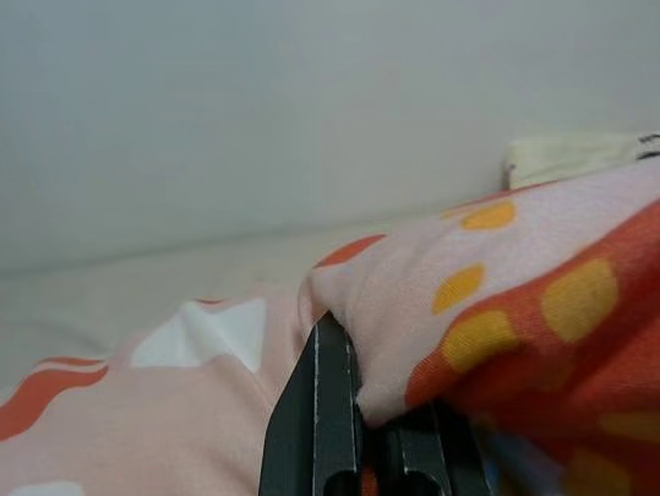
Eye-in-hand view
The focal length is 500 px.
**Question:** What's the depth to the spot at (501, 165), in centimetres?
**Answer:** 92.3

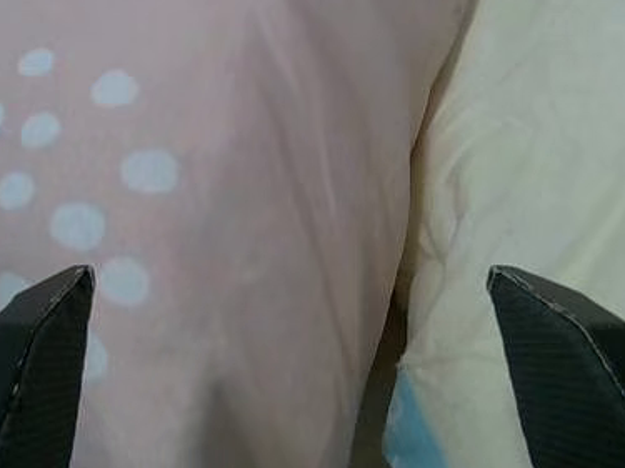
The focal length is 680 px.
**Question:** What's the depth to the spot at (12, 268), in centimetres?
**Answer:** 17.4

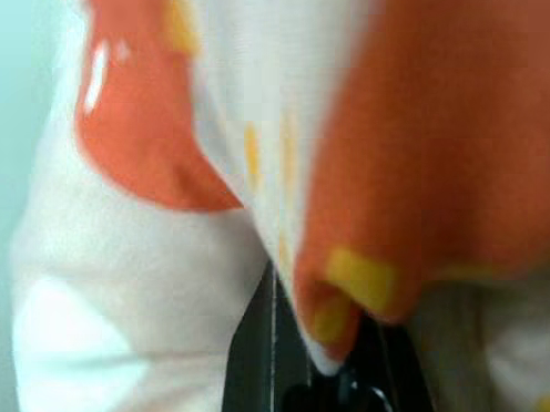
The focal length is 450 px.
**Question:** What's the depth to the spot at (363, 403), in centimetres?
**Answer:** 6.6

